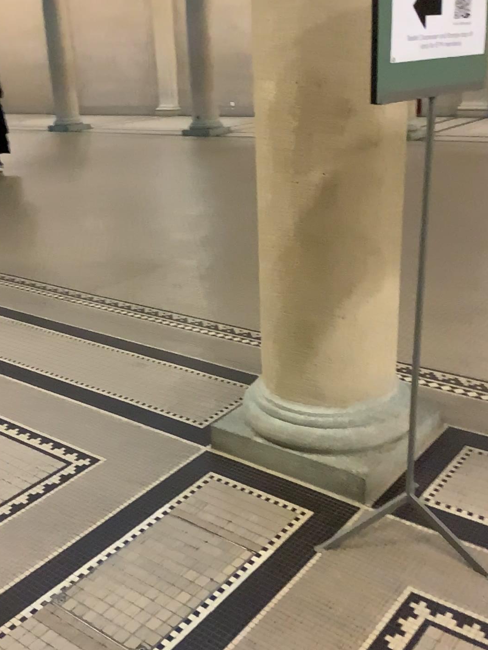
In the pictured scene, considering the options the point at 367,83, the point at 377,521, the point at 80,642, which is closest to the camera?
the point at 80,642

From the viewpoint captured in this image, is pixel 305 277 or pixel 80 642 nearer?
pixel 80 642

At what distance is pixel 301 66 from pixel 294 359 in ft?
3.45

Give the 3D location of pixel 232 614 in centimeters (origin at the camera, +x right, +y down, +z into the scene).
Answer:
(-3, 86, 215)

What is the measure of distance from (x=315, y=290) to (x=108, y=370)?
1604mm

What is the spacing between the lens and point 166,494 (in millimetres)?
2760

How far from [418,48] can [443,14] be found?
137 mm

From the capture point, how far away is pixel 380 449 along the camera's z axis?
2804 millimetres

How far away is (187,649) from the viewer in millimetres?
2029

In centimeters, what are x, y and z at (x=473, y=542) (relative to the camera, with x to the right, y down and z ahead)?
(75, 71, 240)

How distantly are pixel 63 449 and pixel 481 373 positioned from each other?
205 centimetres

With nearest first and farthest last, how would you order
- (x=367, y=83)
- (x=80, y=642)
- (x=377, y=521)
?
(x=80, y=642) → (x=367, y=83) → (x=377, y=521)

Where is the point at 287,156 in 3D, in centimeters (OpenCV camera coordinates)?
(15, -58, 252)

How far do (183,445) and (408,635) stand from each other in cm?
131

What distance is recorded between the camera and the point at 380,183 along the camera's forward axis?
2.60m

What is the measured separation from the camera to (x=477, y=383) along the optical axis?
11.7 ft

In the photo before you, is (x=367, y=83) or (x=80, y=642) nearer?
(x=80, y=642)

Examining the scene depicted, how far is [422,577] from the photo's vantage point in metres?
2.29

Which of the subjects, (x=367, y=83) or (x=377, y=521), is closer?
(x=367, y=83)

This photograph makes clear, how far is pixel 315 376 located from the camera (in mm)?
2780

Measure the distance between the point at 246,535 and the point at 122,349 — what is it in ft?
6.11

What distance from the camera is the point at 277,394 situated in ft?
9.44

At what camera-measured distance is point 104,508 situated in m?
2.69
